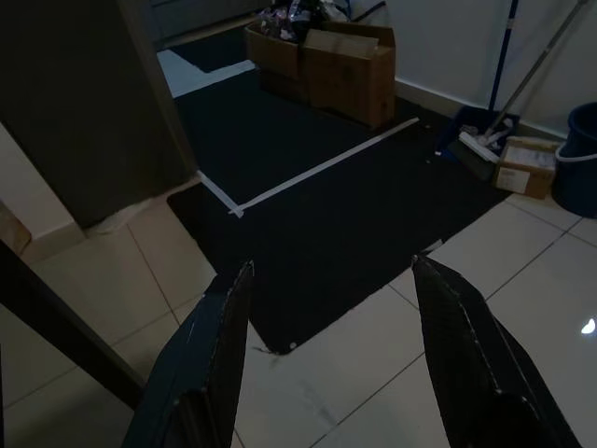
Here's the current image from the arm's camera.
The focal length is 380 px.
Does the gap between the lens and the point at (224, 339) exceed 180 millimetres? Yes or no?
No
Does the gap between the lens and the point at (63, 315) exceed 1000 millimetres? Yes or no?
No
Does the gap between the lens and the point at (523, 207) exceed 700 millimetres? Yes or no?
Yes
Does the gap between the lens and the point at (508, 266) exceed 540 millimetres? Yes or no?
Yes
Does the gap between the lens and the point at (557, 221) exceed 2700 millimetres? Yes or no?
No
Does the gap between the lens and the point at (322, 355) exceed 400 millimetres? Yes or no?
Yes
